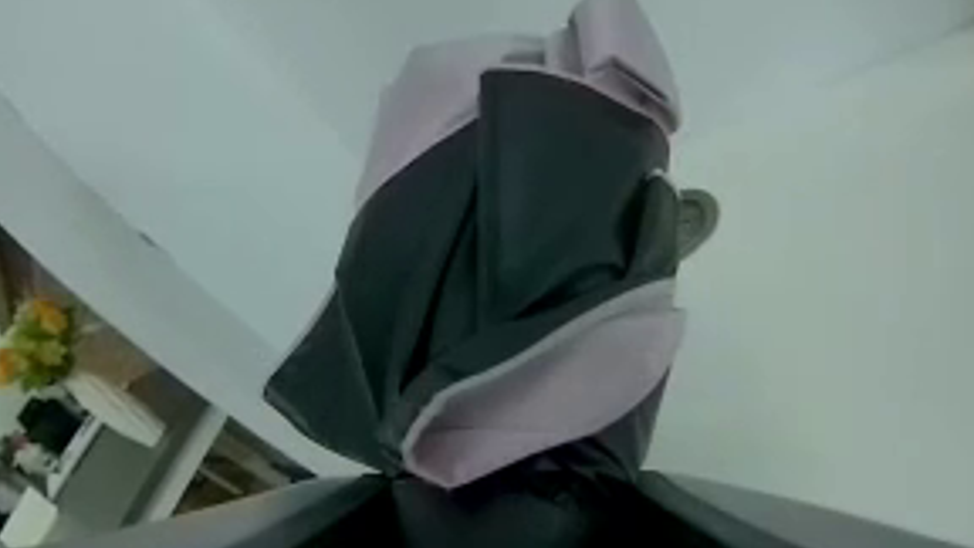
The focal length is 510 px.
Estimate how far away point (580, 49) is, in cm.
11.5
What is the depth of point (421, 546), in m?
0.09
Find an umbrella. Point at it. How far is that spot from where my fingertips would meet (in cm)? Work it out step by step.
Where the fingertips would meet: at (471, 463), depth ≈ 10.7 cm
Umbrella: at (505, 258), depth ≈ 9.9 cm
Forward = object depth - fingertip depth = 9.9 - 10.7 = -0.8 cm
Right of the fingertips ≈ 0.7 cm
Down from the fingertips ≈ -4.6 cm
Straight-line distance = √(forward² + right² + down²) = √((-0.8)² + 0.7² + (-4.6)²) = 4.7 cm
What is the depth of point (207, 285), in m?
0.35
